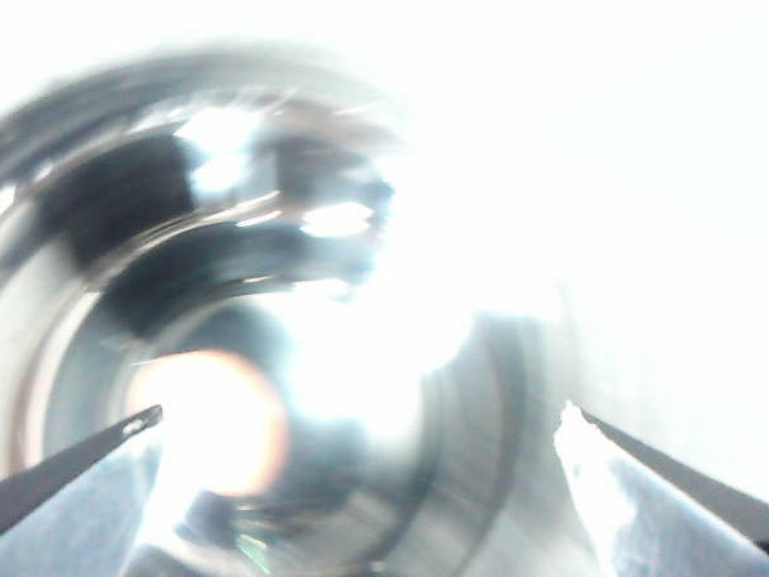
the egg at column 209, row 423 sideways correction = left: 7.5 centimetres
Up or down in image to aim the gripper at the egg at column 209, row 423 = down
